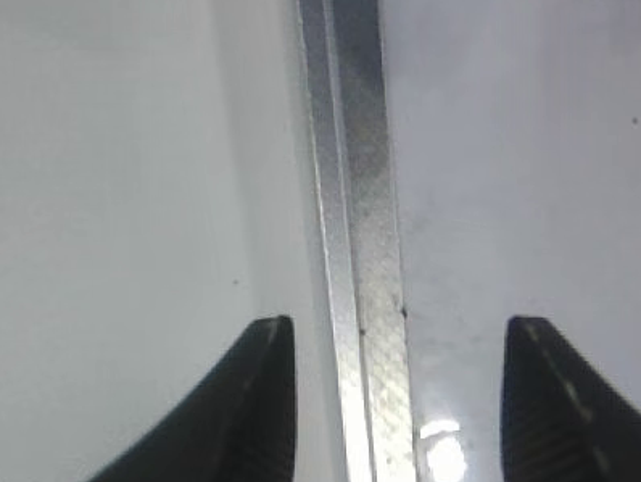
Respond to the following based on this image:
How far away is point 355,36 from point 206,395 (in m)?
0.088

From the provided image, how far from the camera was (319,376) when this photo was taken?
0.631ft

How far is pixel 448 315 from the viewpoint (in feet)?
0.604

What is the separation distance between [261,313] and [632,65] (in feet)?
0.325

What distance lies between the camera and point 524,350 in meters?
0.104

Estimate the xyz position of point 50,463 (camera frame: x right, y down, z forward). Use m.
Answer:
(-0.061, 0.050, 0.195)

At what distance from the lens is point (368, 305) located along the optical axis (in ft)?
0.600

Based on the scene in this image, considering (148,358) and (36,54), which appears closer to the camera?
(36,54)

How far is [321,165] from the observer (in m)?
0.171

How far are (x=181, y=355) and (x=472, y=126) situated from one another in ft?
0.275

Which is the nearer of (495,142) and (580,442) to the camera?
(580,442)

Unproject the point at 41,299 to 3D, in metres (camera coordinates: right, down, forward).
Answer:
(-0.060, 0.012, 0.179)

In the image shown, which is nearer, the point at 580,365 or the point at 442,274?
the point at 580,365

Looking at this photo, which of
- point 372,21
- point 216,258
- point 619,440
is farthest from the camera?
point 216,258

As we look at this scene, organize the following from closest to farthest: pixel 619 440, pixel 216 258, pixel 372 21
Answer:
pixel 619 440 → pixel 372 21 → pixel 216 258

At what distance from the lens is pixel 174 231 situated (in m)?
0.175

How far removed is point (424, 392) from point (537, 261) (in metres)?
0.041

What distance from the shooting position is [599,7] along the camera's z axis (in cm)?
15.8

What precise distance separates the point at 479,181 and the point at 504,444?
0.068 meters

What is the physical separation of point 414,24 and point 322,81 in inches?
0.88

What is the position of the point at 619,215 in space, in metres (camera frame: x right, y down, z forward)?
(0.068, -0.006, 0.178)

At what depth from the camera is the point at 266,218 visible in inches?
6.91

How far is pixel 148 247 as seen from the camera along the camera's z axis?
176 millimetres
